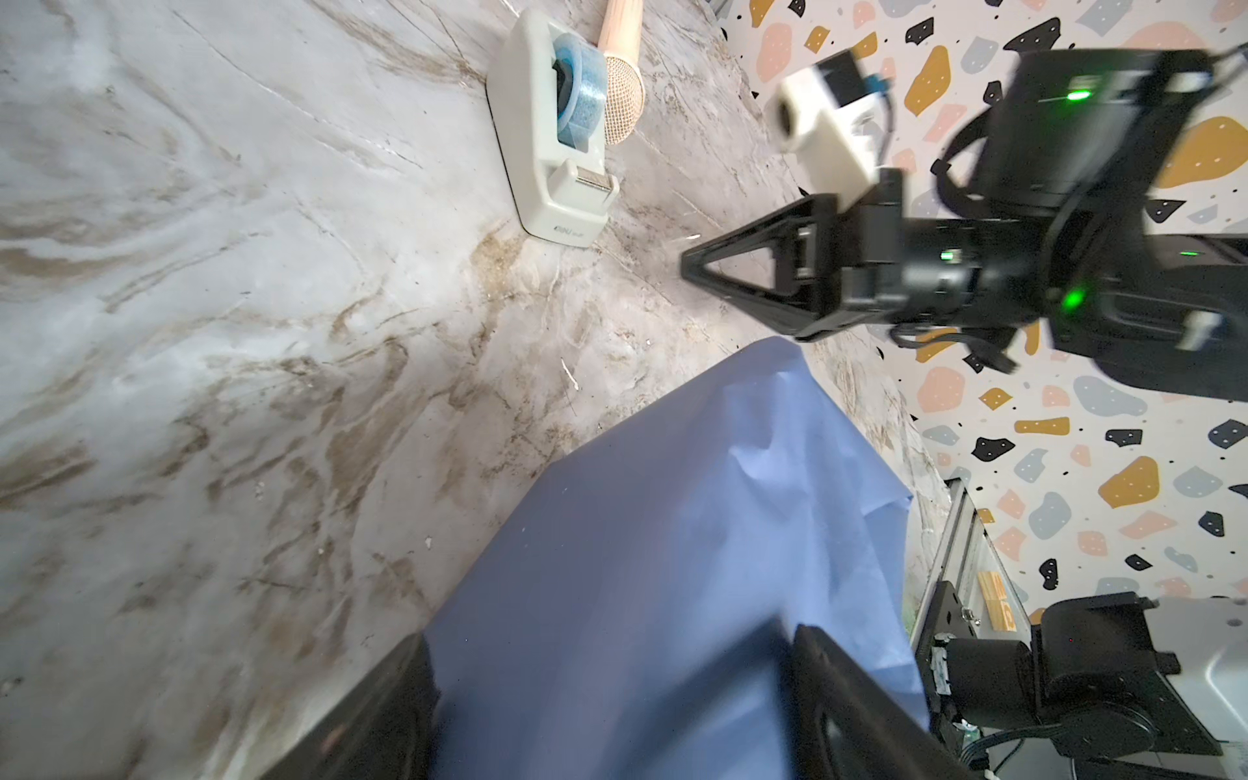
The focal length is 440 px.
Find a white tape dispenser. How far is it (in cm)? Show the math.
Location: (548, 71)
Opposite edges: (496, 134), (602, 123)
Size in pixels = √((602 − 496)² + (134 − 123)²) = 107 px
Actual size ≈ 6.4 cm
Depth = focal length × actual size ÷ size in pixels = 440 × 6.4 ÷ 107 = 26.3 cm
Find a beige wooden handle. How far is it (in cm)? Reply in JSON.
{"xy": [613, 39], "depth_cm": 33.5}
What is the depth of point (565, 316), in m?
0.259
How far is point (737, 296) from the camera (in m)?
0.251
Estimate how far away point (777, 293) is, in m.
0.244
